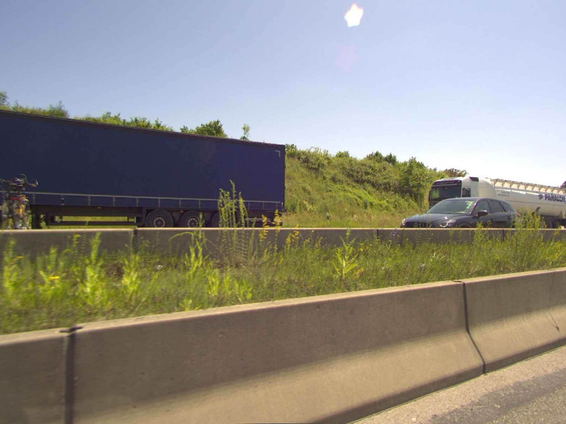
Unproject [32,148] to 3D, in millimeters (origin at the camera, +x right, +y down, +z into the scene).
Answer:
(-8183, -1998, 11369)

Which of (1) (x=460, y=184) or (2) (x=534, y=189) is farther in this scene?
(2) (x=534, y=189)

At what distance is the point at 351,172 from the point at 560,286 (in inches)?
1422

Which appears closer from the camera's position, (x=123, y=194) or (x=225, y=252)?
(x=225, y=252)

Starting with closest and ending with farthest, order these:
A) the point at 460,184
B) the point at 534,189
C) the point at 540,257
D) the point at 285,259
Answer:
1. the point at 285,259
2. the point at 540,257
3. the point at 460,184
4. the point at 534,189

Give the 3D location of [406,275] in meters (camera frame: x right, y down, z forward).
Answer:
(1.37, 0.67, 3.87)

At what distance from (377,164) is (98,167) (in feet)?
122

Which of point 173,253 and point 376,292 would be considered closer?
point 376,292

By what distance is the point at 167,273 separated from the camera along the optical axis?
324cm

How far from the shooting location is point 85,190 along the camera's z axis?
39.8 ft

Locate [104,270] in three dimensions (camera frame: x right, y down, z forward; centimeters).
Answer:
(-141, 44, 274)

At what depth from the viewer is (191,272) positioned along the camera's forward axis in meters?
3.24

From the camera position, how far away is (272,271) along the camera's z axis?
11.1ft

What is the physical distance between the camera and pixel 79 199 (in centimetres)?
1203

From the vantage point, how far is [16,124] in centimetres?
1113

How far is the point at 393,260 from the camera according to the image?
14.3 feet

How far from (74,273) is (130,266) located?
1.62 ft

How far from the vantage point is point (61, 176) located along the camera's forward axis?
11738mm

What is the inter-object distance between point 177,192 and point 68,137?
4.04 meters

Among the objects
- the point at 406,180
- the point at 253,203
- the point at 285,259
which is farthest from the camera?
the point at 406,180

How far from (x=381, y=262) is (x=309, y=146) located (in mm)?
39444

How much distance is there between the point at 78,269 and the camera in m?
3.22

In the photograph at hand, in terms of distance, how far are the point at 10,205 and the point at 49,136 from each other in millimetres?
4116
